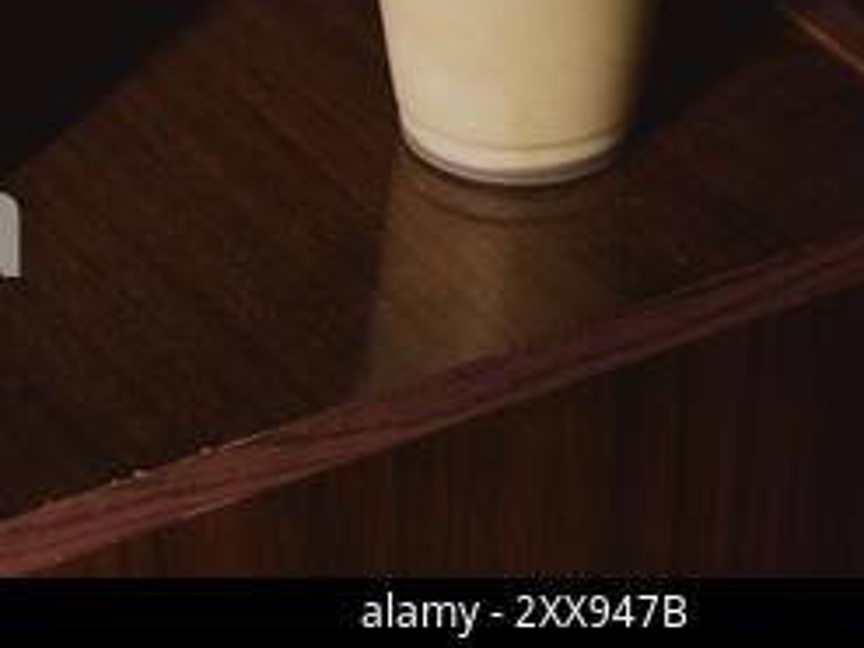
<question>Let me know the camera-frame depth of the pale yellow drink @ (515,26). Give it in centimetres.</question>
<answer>98.3 cm</answer>
